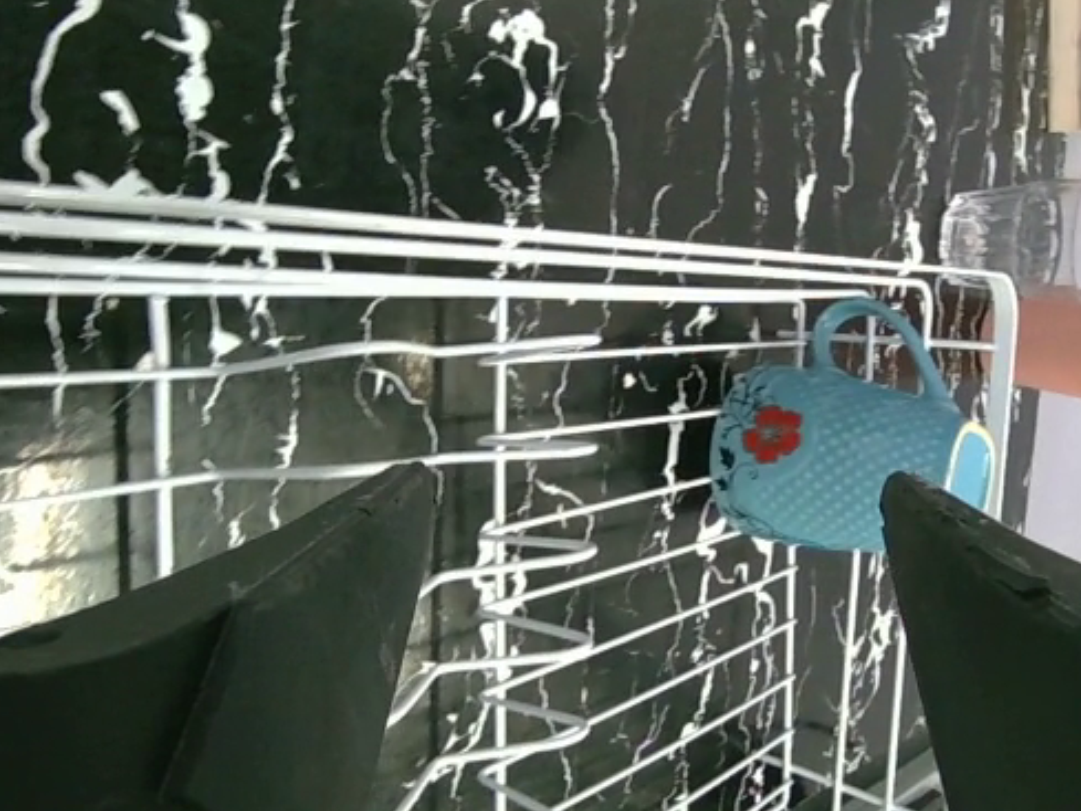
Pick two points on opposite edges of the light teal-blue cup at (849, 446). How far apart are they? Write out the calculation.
Physical size ~ 11.3 cm
Endpoints: (735, 528), (942, 381)
Apparent size = sqrt((942 - 735)**2 + (528 - 381)**2) = 254 px
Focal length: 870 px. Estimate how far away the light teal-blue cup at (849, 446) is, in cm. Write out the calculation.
Distance = focal length * physical size / apparent size = 870 * 11.3 / 254 = 38.7 cm
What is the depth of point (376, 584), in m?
0.12
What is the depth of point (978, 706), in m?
0.10
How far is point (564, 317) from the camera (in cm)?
34.6
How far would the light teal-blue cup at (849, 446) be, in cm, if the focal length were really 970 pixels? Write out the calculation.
Distance = focal length * physical size / apparent size = 970 * 11.3 / 254 = 43.2 cm
